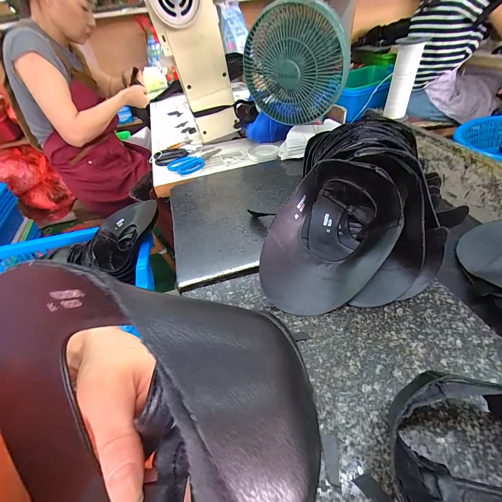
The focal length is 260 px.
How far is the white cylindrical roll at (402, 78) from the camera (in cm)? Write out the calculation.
Opposite edges: (413, 39), (394, 119)
True size ≈ 17.3 cm
Apparent size = √((413 - 394)² + (119 - 39)²) = 82 px
Depth = focal length · true size / apparent size = 260 · 17.3 / 82 = 54.9 cm
